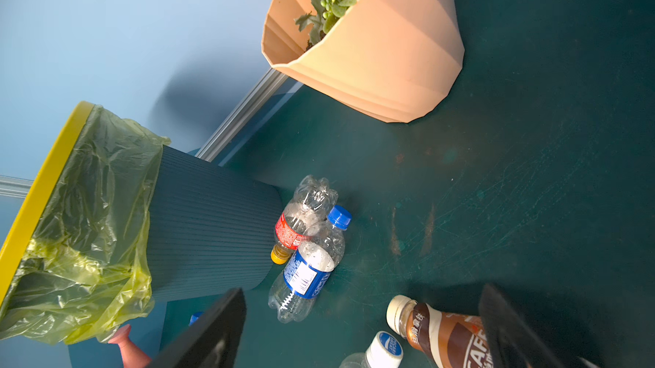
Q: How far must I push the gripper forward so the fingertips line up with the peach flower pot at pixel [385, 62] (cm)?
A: 17.6cm
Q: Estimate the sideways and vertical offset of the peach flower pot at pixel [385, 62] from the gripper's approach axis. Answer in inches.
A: 1.2in right, 2.3in up
